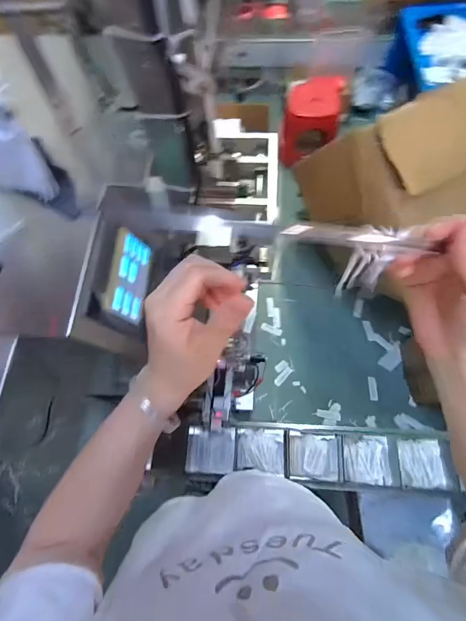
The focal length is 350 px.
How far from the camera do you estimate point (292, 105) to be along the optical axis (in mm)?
1760

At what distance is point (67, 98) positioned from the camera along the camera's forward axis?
1.964ft

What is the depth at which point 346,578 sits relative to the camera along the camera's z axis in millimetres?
243

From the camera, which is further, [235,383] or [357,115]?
[357,115]

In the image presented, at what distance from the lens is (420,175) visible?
1021 millimetres

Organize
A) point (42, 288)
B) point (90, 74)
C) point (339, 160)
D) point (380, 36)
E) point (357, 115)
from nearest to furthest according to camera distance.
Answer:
point (90, 74) < point (42, 288) < point (339, 160) < point (380, 36) < point (357, 115)

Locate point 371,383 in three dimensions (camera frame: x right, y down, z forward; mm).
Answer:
(549, 290, 1373)

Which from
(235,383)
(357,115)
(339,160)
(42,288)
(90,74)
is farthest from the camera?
(357,115)

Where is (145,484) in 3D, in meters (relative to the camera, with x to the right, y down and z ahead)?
(-0.274, 0.545, 1.082)

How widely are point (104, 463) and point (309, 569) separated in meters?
0.190

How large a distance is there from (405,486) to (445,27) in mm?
1784

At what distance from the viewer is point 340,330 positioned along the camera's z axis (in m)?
1.461

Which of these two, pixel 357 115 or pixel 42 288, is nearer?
pixel 42 288

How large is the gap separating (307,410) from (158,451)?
1.950 feet

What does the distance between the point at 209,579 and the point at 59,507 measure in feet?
0.466

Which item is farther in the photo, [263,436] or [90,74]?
[263,436]

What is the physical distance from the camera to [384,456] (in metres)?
1.025

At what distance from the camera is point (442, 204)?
40.99 inches

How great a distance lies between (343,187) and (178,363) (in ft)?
3.092

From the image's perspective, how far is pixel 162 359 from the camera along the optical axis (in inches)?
10.78

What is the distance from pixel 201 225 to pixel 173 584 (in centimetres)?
65.0

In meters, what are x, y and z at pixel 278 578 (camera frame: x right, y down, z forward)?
(0.034, 0.198, 0.257)

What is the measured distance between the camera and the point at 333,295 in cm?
145.3
